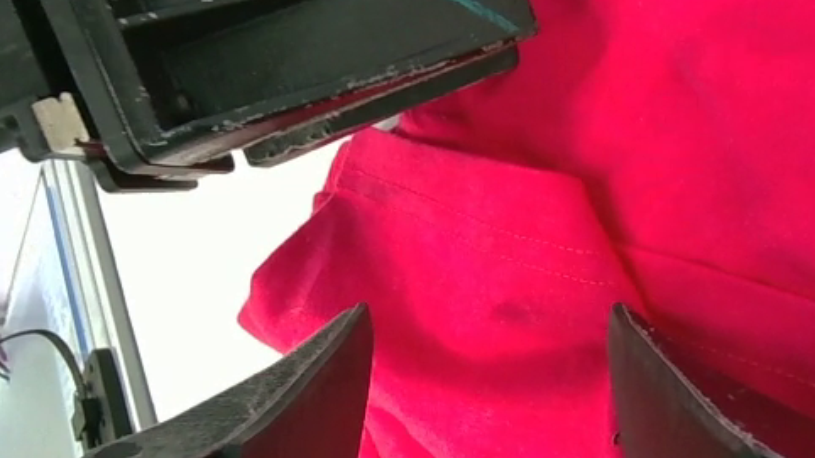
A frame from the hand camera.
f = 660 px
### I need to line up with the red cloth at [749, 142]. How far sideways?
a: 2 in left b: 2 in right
b

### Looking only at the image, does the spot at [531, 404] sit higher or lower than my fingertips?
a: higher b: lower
b

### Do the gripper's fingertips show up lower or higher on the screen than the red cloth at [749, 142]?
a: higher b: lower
b

